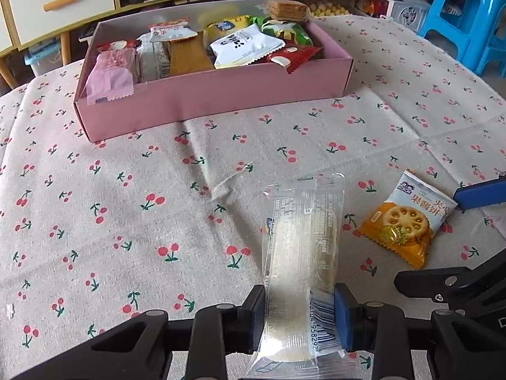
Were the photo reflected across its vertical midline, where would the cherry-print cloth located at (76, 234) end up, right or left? right
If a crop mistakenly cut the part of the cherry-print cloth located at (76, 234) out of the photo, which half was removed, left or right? left
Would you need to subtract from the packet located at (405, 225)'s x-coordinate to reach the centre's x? yes
